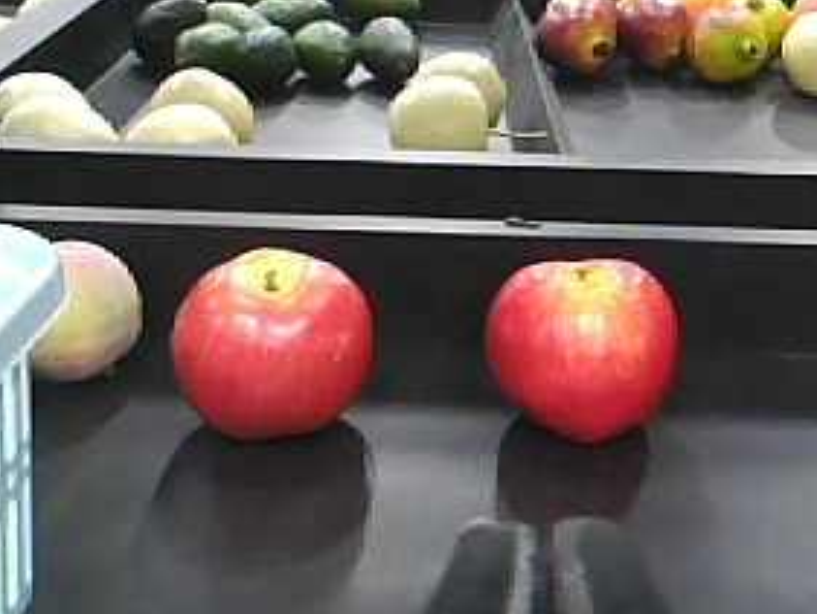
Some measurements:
Q1. where is the deep-red apple relative to the camera? answer as x, y, z in metres, using x right, y down, z forward.
A1. 0.020, 0.030, 0.697

